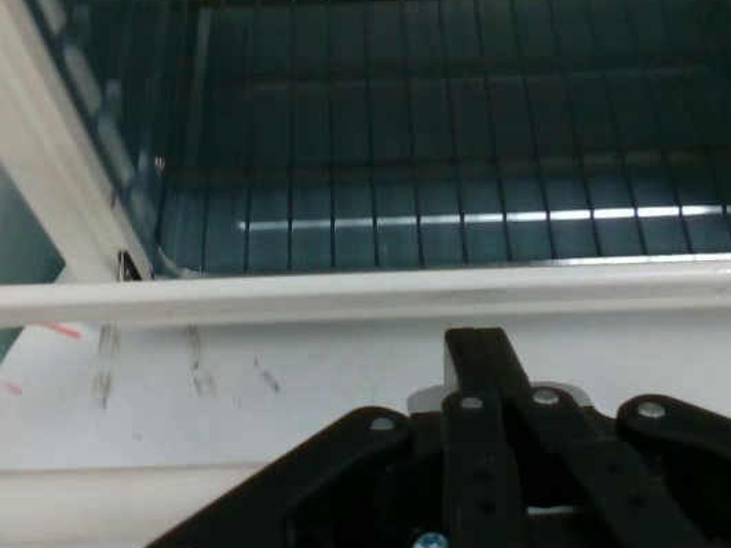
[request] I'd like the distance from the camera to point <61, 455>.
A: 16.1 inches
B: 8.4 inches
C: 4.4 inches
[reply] A
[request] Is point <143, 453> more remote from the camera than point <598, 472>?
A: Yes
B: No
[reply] A
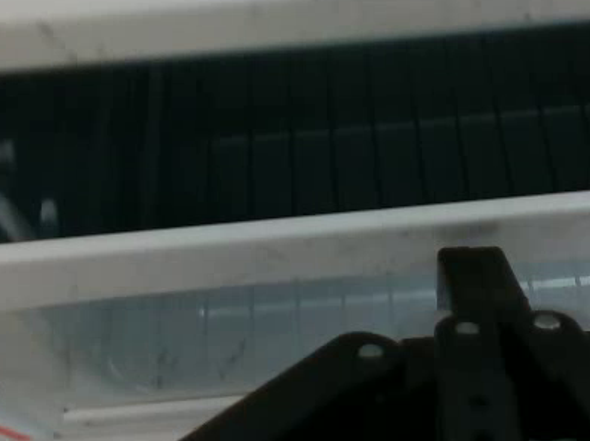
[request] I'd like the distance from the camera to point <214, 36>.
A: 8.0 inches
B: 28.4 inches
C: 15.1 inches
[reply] A
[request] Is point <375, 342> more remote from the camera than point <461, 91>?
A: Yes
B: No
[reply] B
